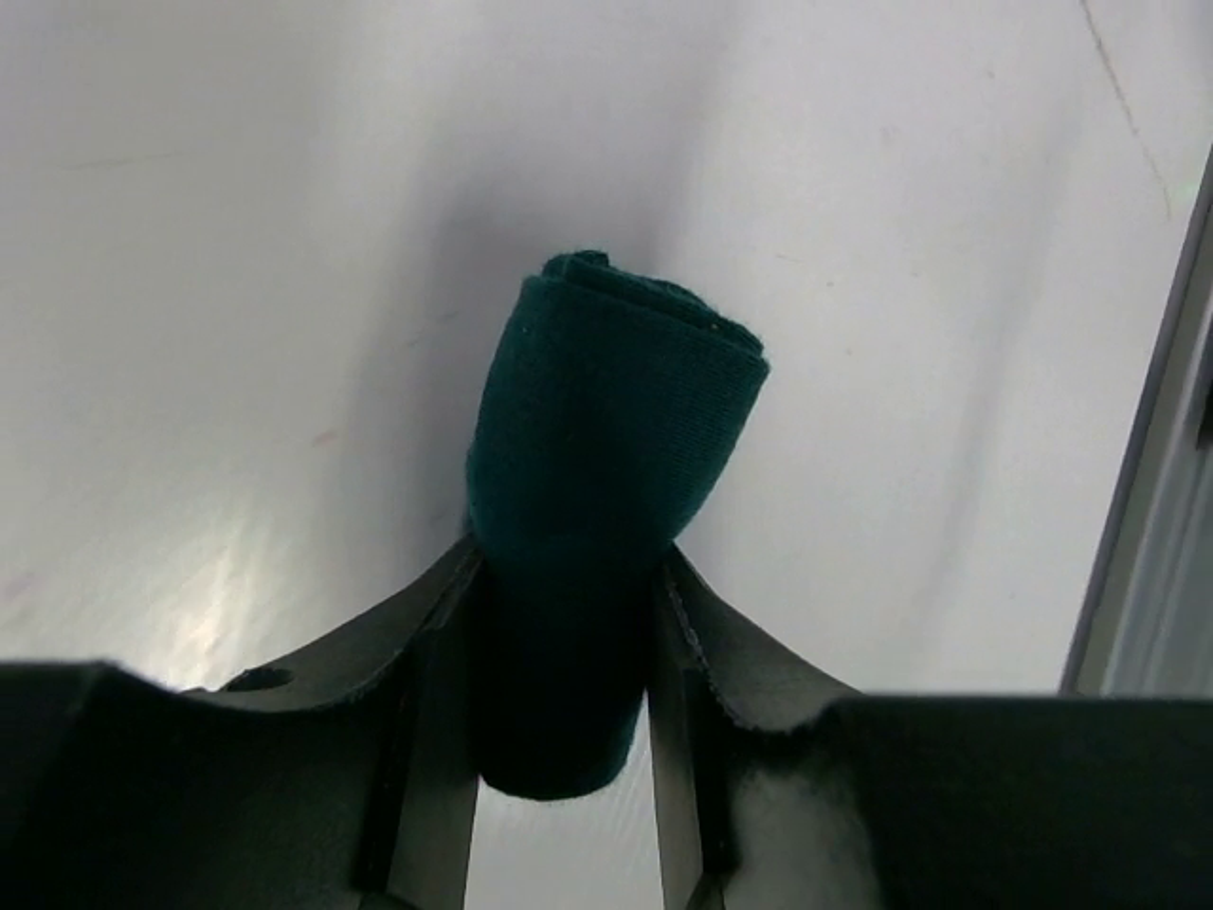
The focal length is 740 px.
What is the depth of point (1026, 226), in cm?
22.6
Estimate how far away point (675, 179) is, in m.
0.19
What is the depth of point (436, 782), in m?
0.09
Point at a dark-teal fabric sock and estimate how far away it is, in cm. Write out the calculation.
Position in the image: (620, 389)
Endpoints: (480, 773), (661, 281)
Apparent size = sqrt((661 - 480)**2 + (773 - 281)**2) = 524 px
Actual size ~ 8.6 cm
Depth = focal length * actual size / apparent size = 740 * 8.6 / 524 = 12.1 cm
